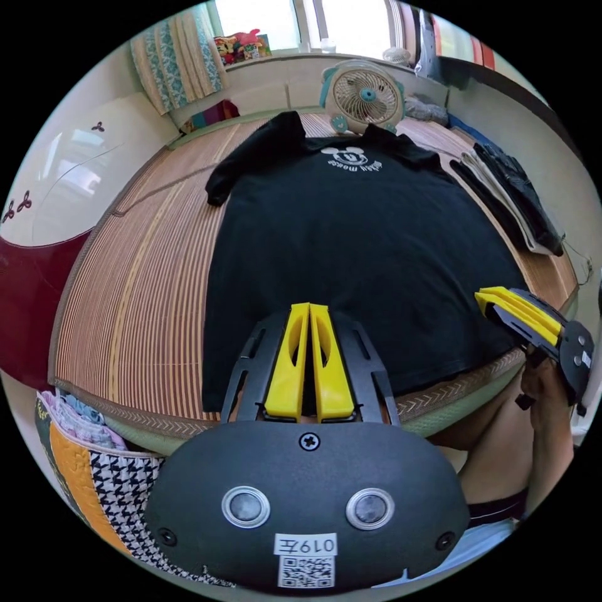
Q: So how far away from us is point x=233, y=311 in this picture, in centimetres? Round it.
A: About 20 cm.
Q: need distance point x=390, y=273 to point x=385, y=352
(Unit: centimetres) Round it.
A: Estimated: 10 cm.
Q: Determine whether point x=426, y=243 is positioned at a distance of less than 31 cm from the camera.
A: Yes.
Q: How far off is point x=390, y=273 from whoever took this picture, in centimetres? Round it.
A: About 20 cm from the camera.
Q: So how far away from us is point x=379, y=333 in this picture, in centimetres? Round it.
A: I'd estimate 18 cm.
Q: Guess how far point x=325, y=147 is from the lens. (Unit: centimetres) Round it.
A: It's about 34 cm away.
